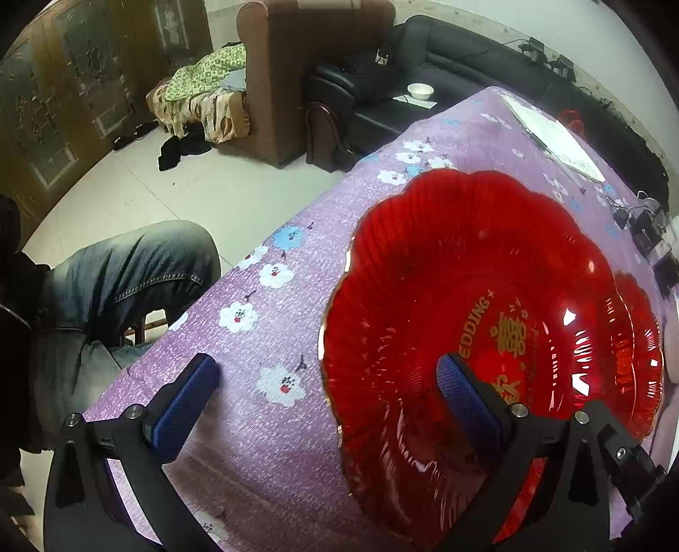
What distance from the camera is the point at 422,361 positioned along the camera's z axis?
11.7 centimetres

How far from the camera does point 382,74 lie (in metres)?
0.91

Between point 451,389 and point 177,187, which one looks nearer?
point 451,389

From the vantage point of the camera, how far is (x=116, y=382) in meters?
0.10

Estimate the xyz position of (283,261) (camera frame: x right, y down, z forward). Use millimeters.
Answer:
(-23, -9, 139)

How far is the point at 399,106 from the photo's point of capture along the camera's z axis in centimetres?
92.9

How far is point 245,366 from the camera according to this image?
0.11m

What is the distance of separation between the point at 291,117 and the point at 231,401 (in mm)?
1259

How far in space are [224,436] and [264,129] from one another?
1.29 m

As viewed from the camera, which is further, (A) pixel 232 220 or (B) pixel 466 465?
(A) pixel 232 220

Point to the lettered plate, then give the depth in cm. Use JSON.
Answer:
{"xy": [458, 297], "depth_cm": 13.3}

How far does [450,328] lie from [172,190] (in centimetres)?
158.9

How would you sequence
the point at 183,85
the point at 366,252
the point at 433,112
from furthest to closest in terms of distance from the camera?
the point at 183,85 → the point at 433,112 → the point at 366,252

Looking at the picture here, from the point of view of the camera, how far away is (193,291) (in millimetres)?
423

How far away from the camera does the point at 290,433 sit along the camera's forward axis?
98 millimetres

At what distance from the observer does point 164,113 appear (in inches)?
54.93

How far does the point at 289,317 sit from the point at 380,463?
2.99 inches

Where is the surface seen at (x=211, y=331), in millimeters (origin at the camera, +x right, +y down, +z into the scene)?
(-57, 26, 120)
